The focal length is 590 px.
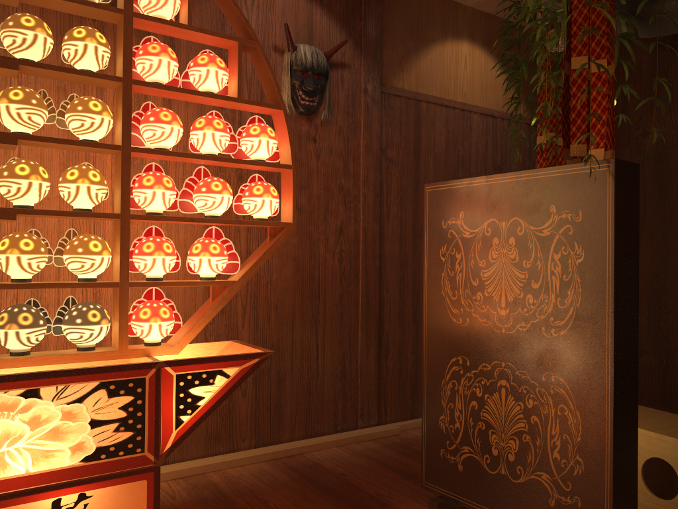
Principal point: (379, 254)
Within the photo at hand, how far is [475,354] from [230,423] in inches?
51.2

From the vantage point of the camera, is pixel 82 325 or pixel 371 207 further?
pixel 371 207

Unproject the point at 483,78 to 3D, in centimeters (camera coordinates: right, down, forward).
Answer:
(65, -112, 372)

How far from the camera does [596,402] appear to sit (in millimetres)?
1740

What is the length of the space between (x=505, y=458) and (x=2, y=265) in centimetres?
170

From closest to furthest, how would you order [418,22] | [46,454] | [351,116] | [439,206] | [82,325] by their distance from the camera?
[46,454] < [82,325] < [439,206] < [351,116] < [418,22]

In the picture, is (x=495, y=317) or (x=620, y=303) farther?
(x=495, y=317)

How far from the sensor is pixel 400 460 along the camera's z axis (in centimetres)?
277

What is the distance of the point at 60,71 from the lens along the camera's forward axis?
70.4 inches

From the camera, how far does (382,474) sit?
2.59 m

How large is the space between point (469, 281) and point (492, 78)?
2.08 metres

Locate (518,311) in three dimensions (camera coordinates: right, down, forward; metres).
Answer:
(0.47, 0.19, 1.96)

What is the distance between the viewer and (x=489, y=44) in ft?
12.3

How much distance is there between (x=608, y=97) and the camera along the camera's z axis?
1.92 m

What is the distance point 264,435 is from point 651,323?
265cm

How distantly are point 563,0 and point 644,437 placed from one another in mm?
1623

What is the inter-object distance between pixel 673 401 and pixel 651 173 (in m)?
1.51

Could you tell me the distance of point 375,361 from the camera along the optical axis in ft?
10.6

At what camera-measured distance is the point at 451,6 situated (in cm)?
356

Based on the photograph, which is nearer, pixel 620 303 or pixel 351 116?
pixel 620 303

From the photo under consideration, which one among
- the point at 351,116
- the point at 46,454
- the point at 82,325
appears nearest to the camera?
the point at 46,454

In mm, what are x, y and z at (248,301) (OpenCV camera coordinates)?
(-629, 223, 2801)

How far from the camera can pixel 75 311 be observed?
1828 millimetres
